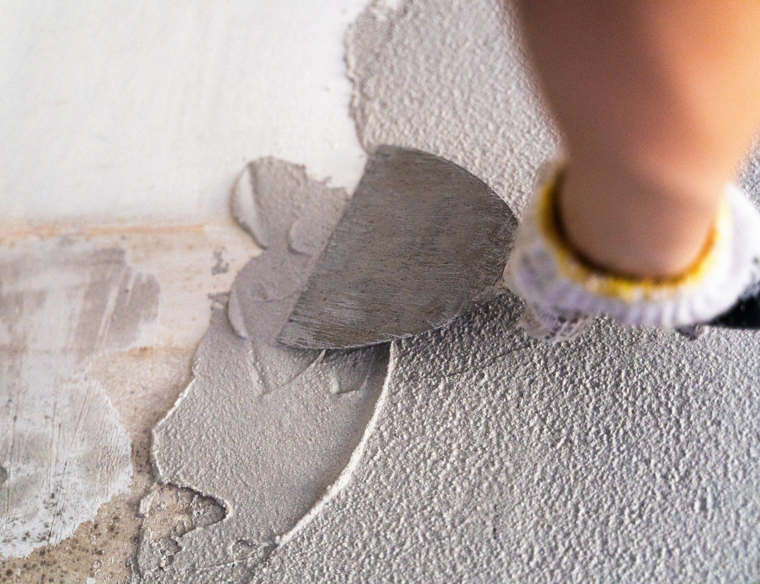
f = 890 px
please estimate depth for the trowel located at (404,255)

around 37.9 cm

